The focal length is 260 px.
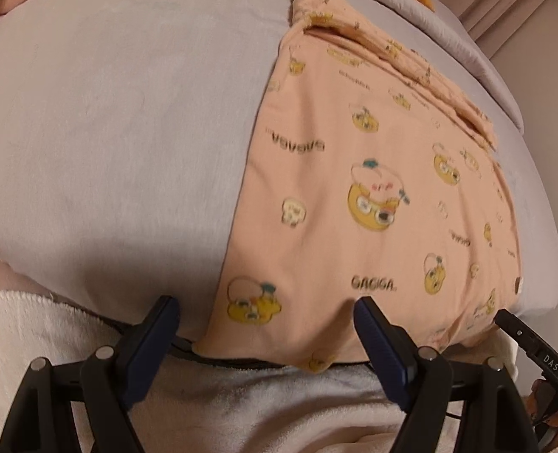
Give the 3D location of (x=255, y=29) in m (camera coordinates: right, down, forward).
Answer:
(-0.018, -0.173, 0.180)

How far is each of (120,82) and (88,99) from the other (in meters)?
0.02

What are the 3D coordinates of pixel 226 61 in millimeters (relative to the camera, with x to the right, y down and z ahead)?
(-34, -112, 149)

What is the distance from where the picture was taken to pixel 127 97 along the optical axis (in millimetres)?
113

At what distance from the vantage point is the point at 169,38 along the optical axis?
142mm

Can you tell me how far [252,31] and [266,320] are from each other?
21.9 cm

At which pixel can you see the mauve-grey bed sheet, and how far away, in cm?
(99, 124), 10.3 cm

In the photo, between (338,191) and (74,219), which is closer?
(74,219)

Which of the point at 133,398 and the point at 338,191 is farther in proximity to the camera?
the point at 338,191

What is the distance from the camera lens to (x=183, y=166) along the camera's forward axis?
4.39 inches

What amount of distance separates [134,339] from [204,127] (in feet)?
0.34

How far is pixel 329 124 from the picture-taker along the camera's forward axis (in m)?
0.15

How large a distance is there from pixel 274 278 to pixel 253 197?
0.123ft

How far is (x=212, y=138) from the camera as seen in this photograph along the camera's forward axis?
121 mm

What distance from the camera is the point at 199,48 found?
146mm

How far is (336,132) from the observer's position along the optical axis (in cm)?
14.7

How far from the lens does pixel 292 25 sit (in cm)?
20.2
